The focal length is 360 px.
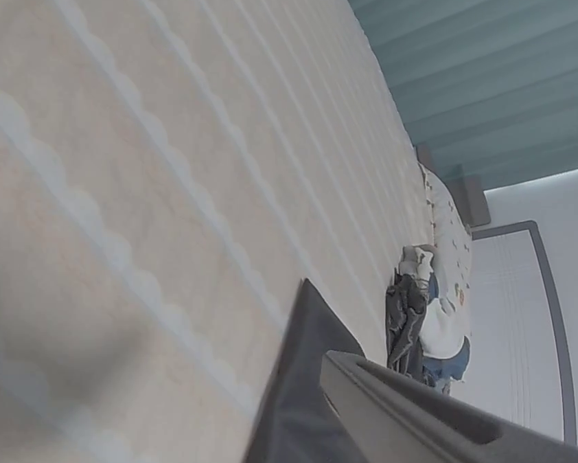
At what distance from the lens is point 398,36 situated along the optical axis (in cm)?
147.4

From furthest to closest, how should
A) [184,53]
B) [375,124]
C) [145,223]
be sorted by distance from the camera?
[375,124]
[184,53]
[145,223]

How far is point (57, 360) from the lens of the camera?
0.127 m

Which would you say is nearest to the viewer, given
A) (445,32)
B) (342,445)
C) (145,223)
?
(145,223)

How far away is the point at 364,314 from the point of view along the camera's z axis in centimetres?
51.3

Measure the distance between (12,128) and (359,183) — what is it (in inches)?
20.88

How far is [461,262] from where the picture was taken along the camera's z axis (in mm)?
1365

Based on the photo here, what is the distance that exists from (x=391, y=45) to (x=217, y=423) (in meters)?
1.670

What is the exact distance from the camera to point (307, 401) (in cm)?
30.2

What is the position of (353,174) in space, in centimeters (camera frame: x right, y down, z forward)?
(10.4, -8.7, 57.8)

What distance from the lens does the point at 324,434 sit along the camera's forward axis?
32.6 cm

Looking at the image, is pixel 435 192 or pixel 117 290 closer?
pixel 117 290

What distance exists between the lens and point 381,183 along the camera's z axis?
2.496 feet

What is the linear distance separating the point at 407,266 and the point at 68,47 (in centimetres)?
74.3

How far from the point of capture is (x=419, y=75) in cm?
158.6

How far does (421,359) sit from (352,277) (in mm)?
286

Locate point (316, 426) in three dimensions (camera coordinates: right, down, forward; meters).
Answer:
(0.033, 0.172, 0.314)

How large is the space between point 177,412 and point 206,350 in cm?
4.2

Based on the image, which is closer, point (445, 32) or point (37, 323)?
point (37, 323)

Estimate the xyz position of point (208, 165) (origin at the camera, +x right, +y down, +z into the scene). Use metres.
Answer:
(-0.055, -0.045, 0.242)

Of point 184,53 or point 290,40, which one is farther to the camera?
point 290,40

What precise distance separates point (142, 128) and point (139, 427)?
0.546 ft

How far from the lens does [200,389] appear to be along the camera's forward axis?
20.7 cm
